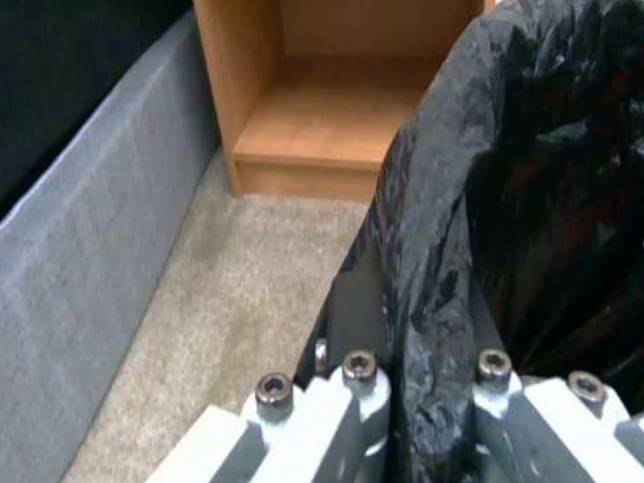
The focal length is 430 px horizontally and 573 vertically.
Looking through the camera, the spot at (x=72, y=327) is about 47.6 cm away.
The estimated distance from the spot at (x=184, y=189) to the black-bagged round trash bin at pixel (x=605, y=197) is 65.4 cm.
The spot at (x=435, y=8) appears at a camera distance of 81.7 cm.
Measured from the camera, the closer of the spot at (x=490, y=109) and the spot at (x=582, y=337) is the spot at (x=490, y=109).
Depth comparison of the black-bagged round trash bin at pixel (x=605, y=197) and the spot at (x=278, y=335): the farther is the spot at (x=278, y=335).
